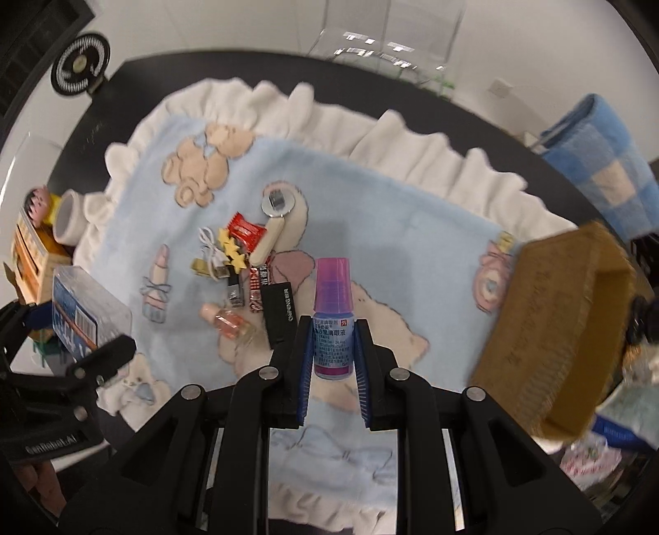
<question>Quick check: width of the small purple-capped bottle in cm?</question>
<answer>1.9 centimeters</answer>
